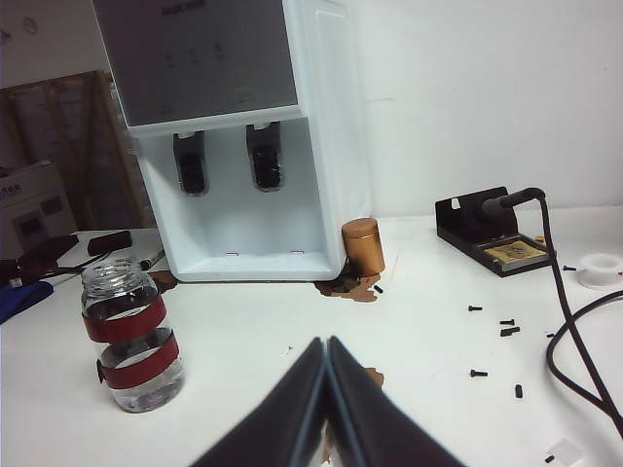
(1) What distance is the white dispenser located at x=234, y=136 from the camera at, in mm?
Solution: 544 millimetres.
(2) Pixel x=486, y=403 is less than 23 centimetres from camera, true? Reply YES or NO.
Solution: NO.
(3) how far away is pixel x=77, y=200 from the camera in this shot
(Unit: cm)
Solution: 241.5 centimetres.
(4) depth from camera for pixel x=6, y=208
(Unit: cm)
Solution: 191.8 centimetres.
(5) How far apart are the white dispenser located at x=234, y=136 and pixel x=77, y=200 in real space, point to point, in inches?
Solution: 87.5 inches.
